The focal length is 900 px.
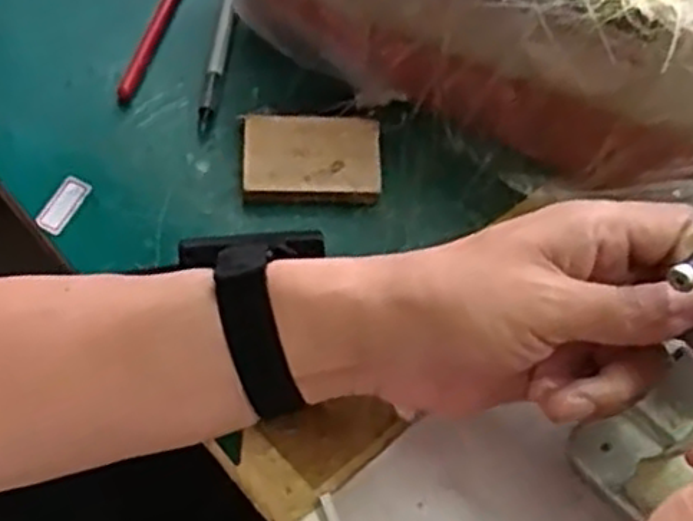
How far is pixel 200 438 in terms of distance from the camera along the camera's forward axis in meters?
0.397

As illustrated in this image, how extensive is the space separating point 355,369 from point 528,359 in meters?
0.069

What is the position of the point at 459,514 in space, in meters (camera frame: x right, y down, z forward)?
(0.051, 0.116, 0.408)

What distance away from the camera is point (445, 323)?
13.85 inches

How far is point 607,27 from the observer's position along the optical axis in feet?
1.361

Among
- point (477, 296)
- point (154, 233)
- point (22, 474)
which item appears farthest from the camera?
point (154, 233)

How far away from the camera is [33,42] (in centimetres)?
51.5

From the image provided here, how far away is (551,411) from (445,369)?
0.045m

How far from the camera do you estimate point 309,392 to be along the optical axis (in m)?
0.391

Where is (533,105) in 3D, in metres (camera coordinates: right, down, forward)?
(0.085, -0.071, 0.445)

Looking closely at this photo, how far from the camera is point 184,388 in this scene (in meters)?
0.370

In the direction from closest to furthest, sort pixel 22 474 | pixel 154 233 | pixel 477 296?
pixel 477 296 < pixel 22 474 < pixel 154 233

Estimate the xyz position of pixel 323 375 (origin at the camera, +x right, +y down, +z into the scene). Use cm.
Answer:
(-1.0, 4.9, 38.2)

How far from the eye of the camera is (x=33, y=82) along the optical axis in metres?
0.500

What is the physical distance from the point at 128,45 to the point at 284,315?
0.228 m

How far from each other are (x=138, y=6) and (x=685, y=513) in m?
0.408

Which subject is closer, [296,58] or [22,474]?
[22,474]

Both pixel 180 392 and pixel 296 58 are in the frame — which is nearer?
pixel 180 392

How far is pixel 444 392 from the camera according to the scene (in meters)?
0.385

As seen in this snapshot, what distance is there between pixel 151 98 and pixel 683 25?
0.267 meters

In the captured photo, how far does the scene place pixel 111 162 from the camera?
48.6 cm

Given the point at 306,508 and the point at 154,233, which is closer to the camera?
the point at 306,508

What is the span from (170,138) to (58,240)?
0.085 metres
